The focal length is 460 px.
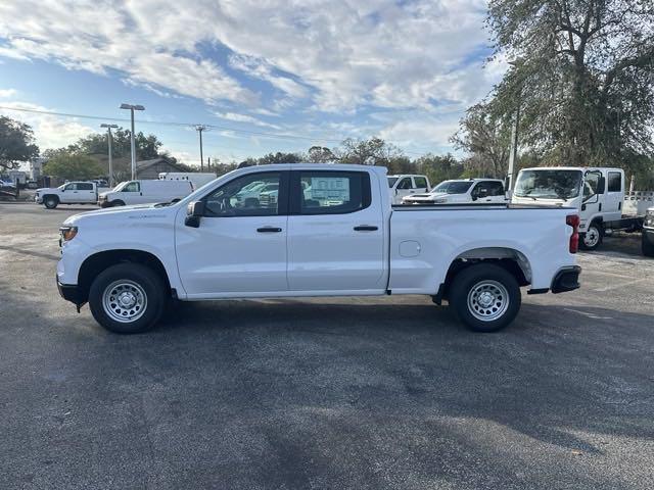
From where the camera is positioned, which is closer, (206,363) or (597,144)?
(206,363)

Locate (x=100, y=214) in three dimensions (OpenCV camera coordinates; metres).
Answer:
(-2.55, -0.34, 5.19)

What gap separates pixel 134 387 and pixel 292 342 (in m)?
1.71

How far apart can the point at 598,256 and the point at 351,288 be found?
9.22 metres

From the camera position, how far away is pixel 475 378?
13.8 ft

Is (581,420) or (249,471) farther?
(581,420)

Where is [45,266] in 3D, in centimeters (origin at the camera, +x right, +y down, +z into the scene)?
(-579, 45, 945)

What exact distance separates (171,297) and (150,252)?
75 centimetres

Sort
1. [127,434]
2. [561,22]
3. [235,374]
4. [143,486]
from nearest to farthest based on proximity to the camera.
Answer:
1. [143,486]
2. [127,434]
3. [235,374]
4. [561,22]

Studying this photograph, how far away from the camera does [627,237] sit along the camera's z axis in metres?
14.9

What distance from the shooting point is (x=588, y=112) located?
1595 centimetres

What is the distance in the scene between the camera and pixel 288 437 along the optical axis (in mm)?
3254

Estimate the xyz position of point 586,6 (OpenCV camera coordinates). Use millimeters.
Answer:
(9009, -8298, 15984)

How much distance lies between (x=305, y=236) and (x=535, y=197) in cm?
926

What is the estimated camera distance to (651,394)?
12.9 ft

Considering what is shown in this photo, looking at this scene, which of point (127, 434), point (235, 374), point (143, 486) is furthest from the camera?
point (235, 374)

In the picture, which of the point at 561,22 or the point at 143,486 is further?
the point at 561,22

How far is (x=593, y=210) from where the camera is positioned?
12203 millimetres

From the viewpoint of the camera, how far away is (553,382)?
415cm

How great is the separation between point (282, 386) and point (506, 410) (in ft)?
6.08

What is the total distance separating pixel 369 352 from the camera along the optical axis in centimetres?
483

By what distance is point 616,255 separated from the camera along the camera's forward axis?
470 inches

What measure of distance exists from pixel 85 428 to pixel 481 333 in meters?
4.18
